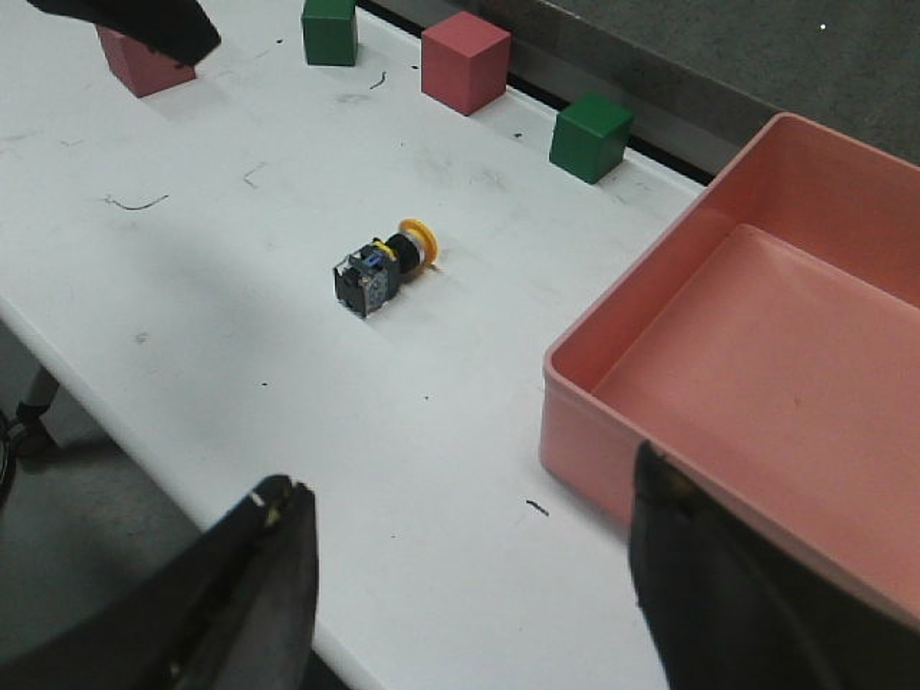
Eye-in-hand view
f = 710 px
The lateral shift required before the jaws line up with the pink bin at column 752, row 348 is 20.4 cm right.
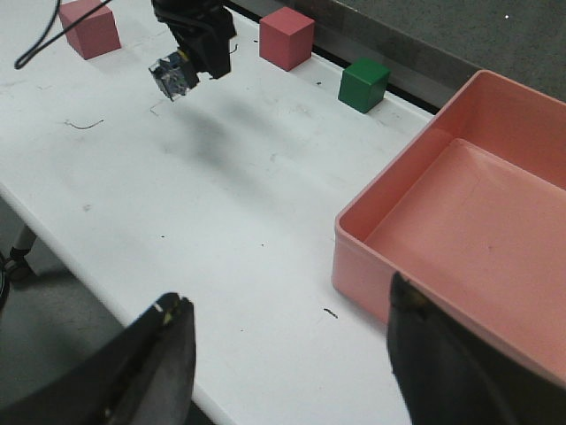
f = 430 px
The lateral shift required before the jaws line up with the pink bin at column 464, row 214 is 20.7 cm right.
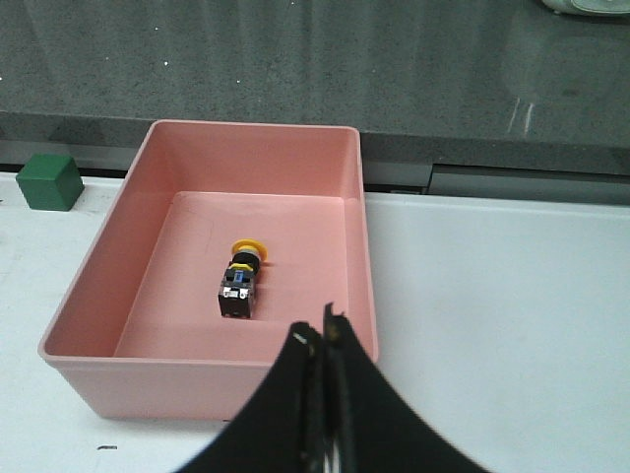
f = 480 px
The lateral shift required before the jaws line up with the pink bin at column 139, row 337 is 16.9 cm left.
